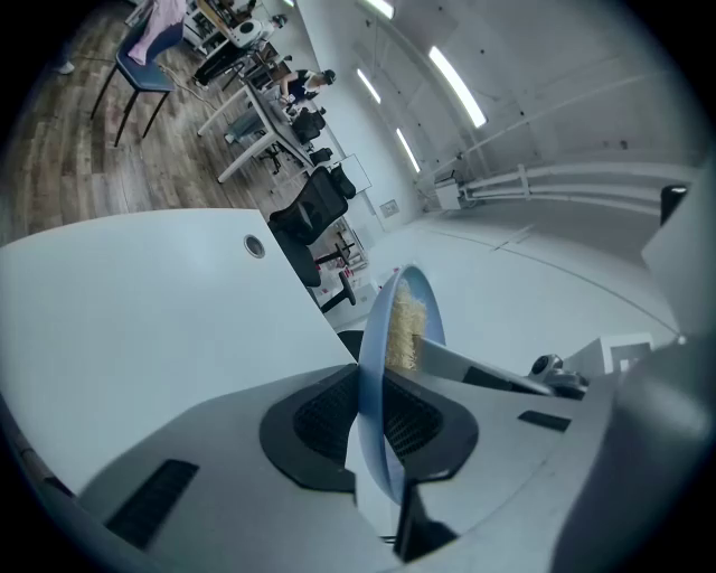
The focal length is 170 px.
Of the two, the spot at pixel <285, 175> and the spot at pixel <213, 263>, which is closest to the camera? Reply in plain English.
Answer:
Between the spot at pixel <285, 175> and the spot at pixel <213, 263>, the one that comes first in depth is the spot at pixel <213, 263>.
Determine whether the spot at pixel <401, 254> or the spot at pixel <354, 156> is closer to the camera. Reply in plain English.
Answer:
Looking at the spot at pixel <401, 254> and the spot at pixel <354, 156>, the camera sits closer to the spot at pixel <401, 254>.
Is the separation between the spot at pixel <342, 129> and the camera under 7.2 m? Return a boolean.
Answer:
true
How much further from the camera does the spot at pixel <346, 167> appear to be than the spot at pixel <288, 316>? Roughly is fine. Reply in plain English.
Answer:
The spot at pixel <346, 167> is more remote from the camera than the spot at pixel <288, 316> by 4.3 m.
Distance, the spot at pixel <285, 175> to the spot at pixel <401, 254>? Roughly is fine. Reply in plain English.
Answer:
The spot at pixel <401, 254> lies at a distance from the spot at pixel <285, 175> of about 2.9 m.
